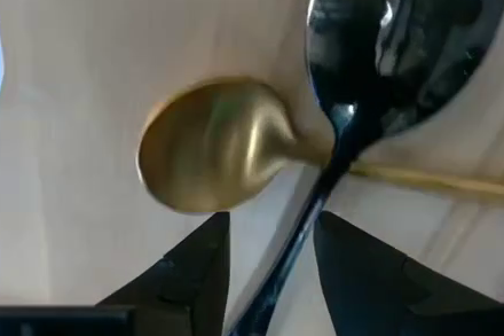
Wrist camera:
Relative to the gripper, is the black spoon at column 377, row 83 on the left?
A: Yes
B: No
B
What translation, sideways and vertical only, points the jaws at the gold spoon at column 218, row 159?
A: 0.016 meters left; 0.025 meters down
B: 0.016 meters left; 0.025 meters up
B
